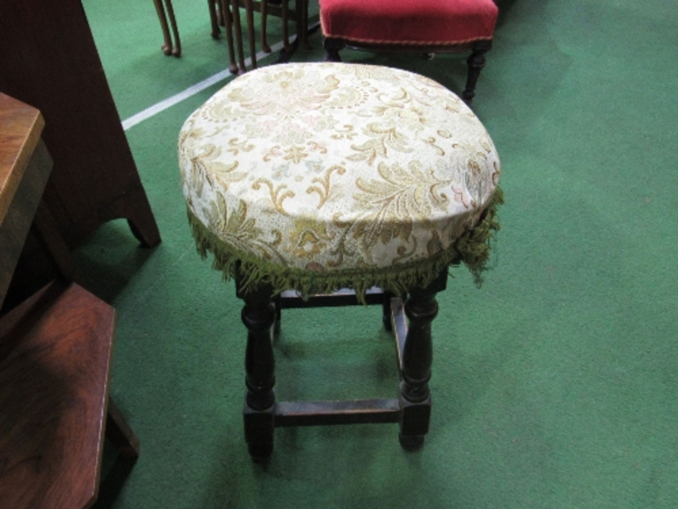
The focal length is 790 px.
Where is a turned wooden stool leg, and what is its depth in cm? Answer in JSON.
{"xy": [418, 364], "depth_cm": 112.4}
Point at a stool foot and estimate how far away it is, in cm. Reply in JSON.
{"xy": [259, 432], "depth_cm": 118.4}
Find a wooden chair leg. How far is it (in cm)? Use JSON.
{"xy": [260, 371], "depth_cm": 112.0}
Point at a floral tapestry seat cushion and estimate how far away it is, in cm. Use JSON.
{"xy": [338, 176], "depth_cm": 90.8}
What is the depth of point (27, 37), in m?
1.217
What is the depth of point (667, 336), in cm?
142.4
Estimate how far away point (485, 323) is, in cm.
144.2
